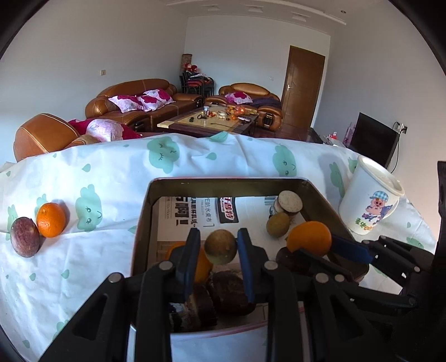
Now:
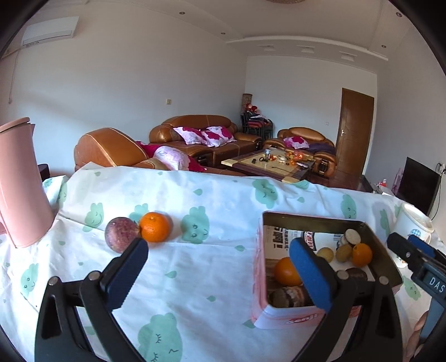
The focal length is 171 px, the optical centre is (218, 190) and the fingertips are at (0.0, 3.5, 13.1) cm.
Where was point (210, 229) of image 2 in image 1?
[103, 211]
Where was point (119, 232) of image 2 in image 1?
[17, 236]
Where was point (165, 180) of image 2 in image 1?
[58, 162]
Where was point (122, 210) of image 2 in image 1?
[28, 207]
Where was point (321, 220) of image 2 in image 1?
[242, 182]
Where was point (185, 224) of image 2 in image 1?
[79, 208]
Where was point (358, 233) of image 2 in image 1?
[299, 195]
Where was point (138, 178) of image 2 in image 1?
[37, 167]
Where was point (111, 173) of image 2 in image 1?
[19, 168]
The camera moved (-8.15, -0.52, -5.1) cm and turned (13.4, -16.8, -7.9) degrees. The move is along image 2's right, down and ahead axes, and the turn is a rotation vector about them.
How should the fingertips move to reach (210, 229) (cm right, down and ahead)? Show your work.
Match in image 1: (103, 211)
Lens distortion: too large to triangulate
Depth by eye ~ 25.6 cm
Right of the camera ~ -1.1 cm
Down from the camera ~ 6.0 cm
From the fingertips = (right, down, depth) - fingertips = (-1.1, 6.0, 25.6) - (0.0, 3.5, 13.1) = (-1.1, 2.5, 12.5) cm
Between the fingers? no
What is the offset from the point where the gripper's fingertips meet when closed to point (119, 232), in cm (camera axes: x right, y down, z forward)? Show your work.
Match in image 1: (17, 236)
Lens distortion: too large to triangulate
Depth by eye ~ 18.3 cm
Right of the camera ~ -12.3 cm
Down from the camera ~ 5.2 cm
From the fingertips = (right, down, depth) - fingertips = (-12.3, 5.2, 18.3) - (0.0, 3.5, 13.1) = (-12.3, 1.7, 5.2) cm
Between the fingers? no
